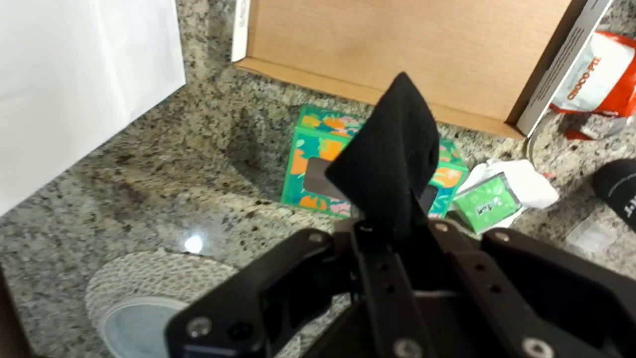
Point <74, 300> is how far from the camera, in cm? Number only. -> 63.8
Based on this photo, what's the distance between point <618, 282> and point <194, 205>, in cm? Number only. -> 47.6
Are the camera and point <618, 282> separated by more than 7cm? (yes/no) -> Yes
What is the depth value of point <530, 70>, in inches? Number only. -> 18.7
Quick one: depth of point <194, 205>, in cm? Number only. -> 50.1
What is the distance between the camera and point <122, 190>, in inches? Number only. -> 19.7
